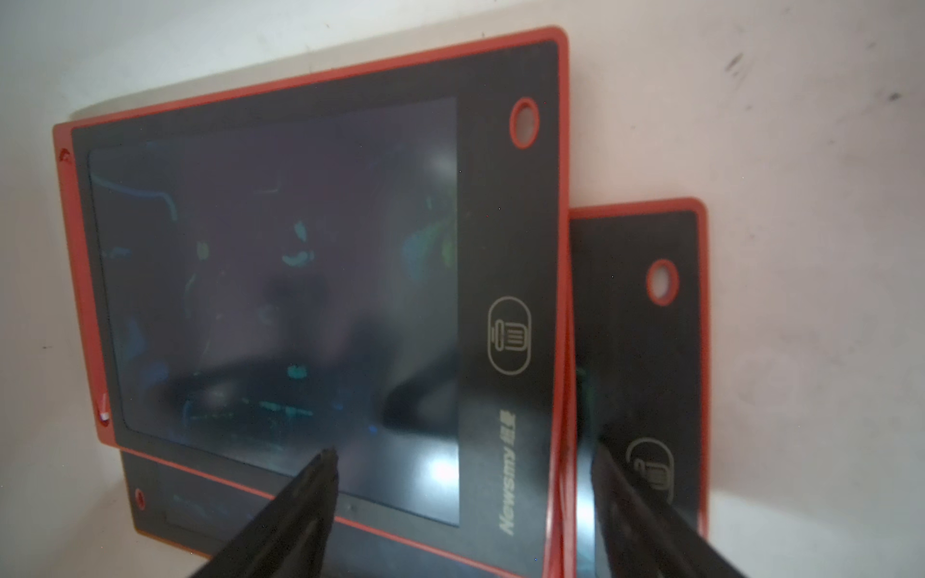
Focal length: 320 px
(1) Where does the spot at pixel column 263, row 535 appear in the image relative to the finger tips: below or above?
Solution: The spot at pixel column 263, row 535 appears below the finger tips in the image.
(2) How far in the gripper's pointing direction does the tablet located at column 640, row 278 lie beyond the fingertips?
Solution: Ignoring sideways offset, the tablet located at column 640, row 278 is ahead of the fingertips along the tool axis by 0.015 metres.
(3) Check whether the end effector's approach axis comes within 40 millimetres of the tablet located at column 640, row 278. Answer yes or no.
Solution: no
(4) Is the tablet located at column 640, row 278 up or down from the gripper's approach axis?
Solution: In the gripper's own frame, the vertical direction toward the tablet located at column 640, row 278 is up.
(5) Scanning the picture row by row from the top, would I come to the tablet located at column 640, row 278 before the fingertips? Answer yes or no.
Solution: Yes.
